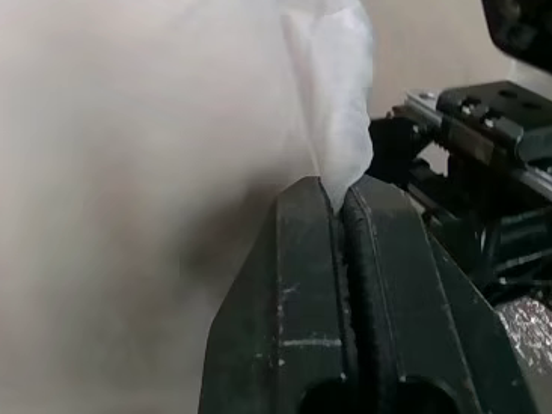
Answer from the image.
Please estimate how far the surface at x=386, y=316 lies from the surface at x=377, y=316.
1 millimetre
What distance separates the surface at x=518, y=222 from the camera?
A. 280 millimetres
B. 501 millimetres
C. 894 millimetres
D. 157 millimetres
D. 157 millimetres
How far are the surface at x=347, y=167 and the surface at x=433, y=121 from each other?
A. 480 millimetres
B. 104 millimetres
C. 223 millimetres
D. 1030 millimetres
B. 104 millimetres
